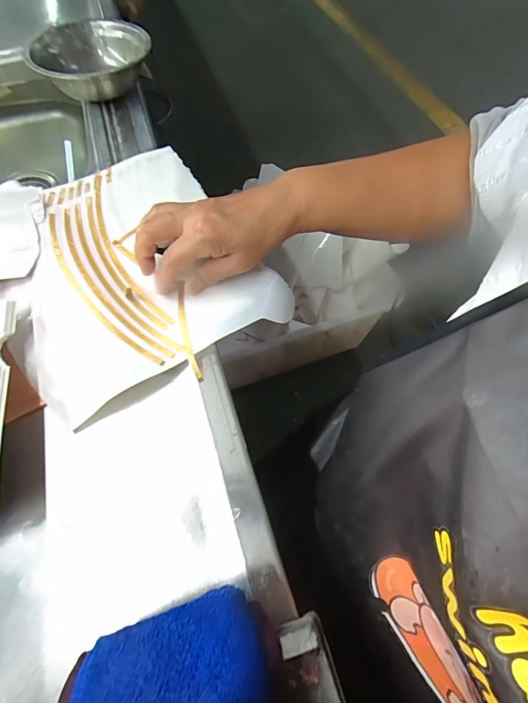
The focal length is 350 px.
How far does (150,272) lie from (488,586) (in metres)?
0.319

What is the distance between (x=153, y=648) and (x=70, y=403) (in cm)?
19.2

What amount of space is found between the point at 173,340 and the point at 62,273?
0.140 m

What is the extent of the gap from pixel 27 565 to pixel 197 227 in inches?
11.12

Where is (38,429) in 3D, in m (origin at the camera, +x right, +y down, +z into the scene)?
(-0.188, 0.065, 0.295)

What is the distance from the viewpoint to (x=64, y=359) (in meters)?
0.314

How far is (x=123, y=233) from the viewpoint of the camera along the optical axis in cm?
38.0

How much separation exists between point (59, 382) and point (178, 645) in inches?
8.71

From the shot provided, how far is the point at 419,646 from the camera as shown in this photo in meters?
0.242

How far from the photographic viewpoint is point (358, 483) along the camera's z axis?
24.1 cm

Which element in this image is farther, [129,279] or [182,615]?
[129,279]

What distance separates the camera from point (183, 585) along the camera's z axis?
261 millimetres

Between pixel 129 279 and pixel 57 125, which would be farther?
pixel 57 125

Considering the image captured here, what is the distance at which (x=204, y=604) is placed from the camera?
7.55 inches

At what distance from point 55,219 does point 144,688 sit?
0.410 m

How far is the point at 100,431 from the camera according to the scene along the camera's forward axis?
0.296 metres

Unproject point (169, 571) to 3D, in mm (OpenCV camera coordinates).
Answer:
(-71, 165, 265)

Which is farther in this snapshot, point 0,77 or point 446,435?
point 0,77

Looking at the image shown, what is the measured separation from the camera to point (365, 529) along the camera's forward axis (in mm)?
246

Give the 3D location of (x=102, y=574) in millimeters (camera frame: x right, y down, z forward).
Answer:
(-117, 162, 257)

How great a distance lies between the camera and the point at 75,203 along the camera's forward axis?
397 millimetres

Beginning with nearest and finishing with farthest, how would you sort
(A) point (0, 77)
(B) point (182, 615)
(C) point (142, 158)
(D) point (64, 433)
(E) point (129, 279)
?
(B) point (182, 615) → (D) point (64, 433) → (E) point (129, 279) → (C) point (142, 158) → (A) point (0, 77)

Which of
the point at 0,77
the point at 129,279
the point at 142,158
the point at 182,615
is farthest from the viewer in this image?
the point at 0,77
